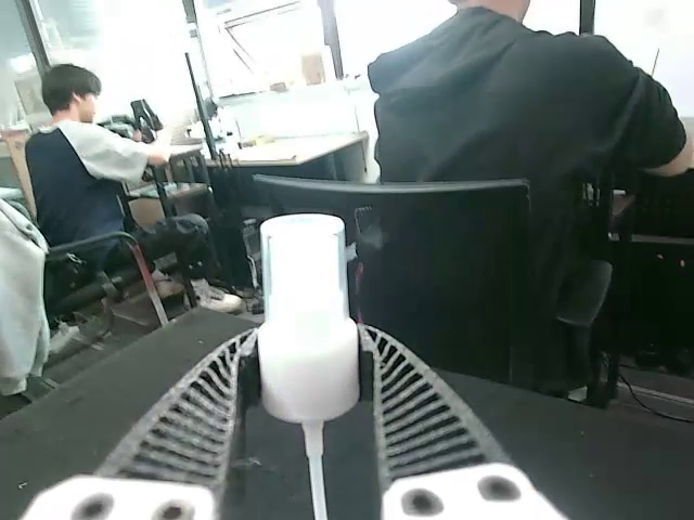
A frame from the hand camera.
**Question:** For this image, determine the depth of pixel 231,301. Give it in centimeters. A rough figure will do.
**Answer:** 218

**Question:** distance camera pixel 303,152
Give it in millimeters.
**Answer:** 1993

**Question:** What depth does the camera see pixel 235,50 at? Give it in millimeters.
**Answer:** 2721

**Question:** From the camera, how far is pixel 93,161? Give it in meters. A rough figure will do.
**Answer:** 1.80

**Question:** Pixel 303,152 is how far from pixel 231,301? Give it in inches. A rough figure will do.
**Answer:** 29

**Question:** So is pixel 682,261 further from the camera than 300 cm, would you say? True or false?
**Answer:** false

